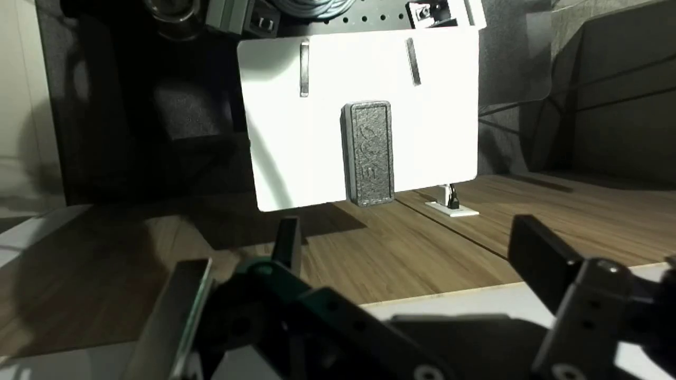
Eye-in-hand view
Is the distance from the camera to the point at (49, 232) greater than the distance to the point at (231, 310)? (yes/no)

Yes

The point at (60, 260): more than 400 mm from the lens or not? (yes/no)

Yes

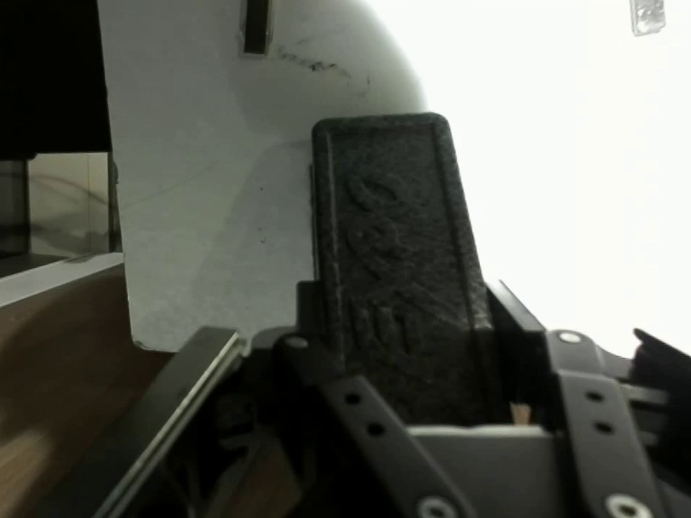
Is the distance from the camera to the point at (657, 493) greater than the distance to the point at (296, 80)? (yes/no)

No

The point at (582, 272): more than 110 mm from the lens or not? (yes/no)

Yes

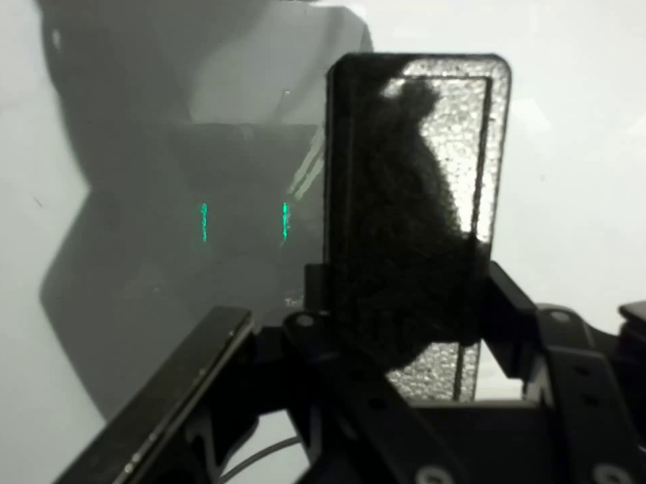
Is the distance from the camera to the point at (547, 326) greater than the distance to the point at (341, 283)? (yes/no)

No

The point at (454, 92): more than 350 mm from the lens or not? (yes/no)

No

